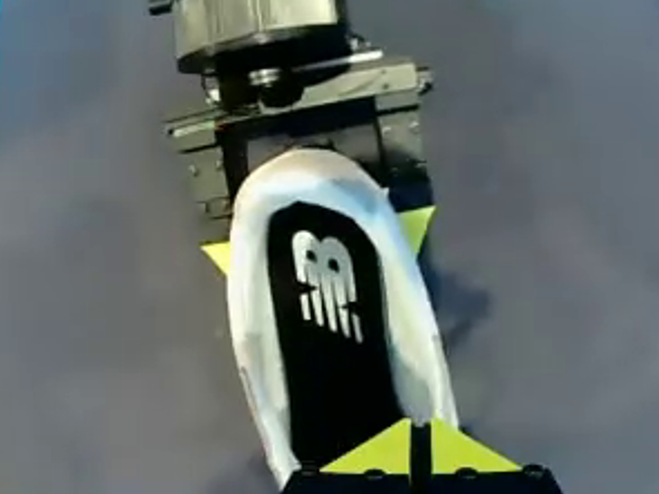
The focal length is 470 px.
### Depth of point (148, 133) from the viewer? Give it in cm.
It's about 29.8 cm away.

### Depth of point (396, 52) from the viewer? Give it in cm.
It's about 28.6 cm away.

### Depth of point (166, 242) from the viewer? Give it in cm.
It's about 29.3 cm away.

